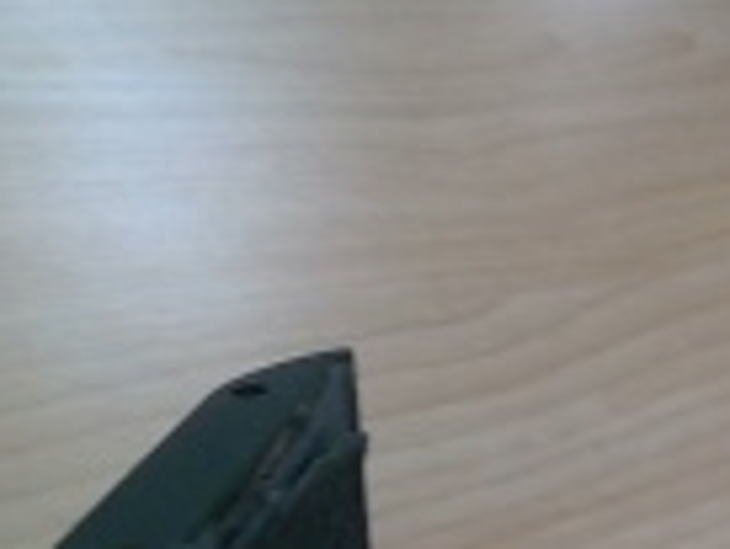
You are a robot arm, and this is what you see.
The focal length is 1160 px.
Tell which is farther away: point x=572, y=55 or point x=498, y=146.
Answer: point x=572, y=55
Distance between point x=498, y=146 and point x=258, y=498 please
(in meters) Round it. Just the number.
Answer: 0.19
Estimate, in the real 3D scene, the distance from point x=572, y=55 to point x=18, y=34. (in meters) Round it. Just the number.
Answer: 0.13
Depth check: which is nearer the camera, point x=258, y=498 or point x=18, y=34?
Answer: point x=258, y=498
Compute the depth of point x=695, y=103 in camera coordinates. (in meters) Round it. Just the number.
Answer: 0.29
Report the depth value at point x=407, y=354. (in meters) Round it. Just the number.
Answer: 0.20
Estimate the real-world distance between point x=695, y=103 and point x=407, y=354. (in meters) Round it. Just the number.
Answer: 0.13
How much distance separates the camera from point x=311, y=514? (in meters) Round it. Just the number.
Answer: 0.09
